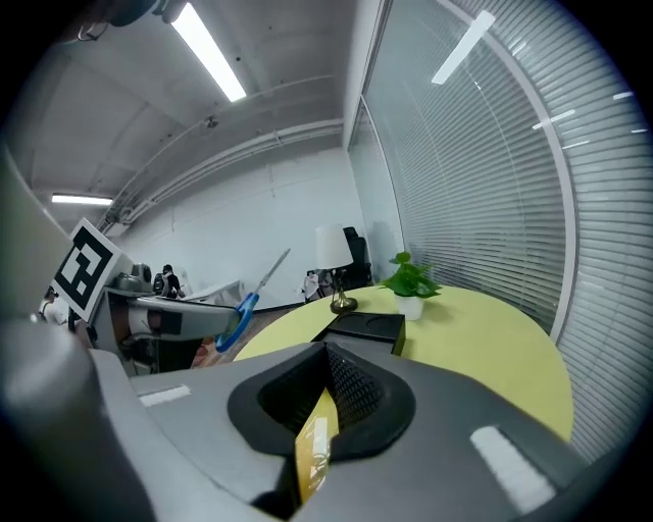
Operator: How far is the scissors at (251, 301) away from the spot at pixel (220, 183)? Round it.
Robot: 332 cm
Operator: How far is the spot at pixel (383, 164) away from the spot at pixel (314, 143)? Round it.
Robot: 181 cm
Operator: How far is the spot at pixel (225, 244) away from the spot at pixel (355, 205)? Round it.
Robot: 241 cm
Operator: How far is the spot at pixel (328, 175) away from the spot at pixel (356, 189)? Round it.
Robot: 55 cm
